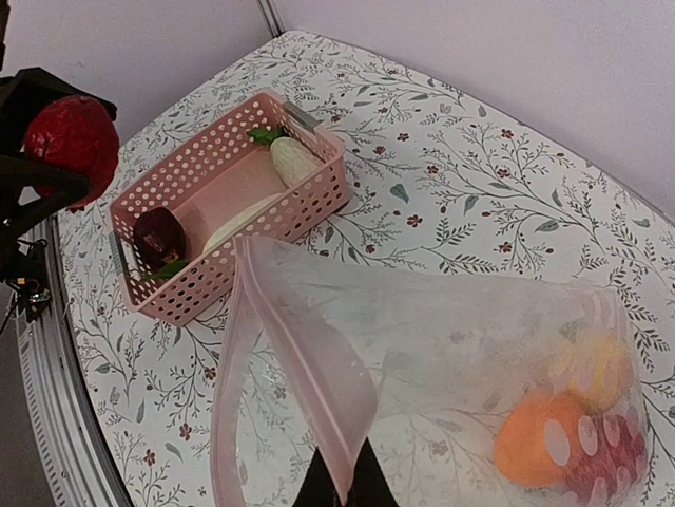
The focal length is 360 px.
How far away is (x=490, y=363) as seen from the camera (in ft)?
0.992

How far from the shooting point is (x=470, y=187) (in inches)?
16.07

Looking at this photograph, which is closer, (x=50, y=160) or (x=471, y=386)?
(x=50, y=160)

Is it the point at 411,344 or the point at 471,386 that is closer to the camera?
the point at 471,386

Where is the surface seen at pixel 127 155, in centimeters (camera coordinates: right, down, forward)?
(-44.5, -20.0, 64.8)

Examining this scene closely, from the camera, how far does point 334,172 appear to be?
38.1cm

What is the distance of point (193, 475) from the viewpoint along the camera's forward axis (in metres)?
0.308

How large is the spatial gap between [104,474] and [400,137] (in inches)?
23.42

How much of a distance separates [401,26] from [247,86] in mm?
322

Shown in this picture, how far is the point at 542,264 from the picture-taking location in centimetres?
33.9

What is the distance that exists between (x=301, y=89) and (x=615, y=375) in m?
0.616

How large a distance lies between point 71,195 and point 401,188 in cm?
35.3

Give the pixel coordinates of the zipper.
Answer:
[317,392]

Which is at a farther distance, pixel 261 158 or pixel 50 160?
pixel 261 158

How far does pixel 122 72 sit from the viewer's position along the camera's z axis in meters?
0.623

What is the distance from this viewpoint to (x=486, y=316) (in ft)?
1.074

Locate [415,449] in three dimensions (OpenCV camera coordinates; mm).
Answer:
(67, 175, 282)

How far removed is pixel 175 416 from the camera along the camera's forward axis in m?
0.347

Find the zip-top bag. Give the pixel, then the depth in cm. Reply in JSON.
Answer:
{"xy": [464, 338], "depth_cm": 32.1}
